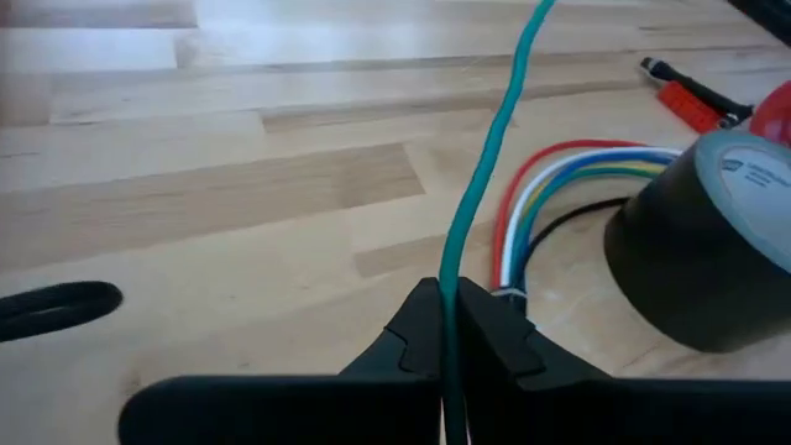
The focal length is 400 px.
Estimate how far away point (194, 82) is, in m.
0.255
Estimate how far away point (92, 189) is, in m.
0.199
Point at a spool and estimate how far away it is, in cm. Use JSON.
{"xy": [698, 234], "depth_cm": 19.5}
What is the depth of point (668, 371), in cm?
22.1
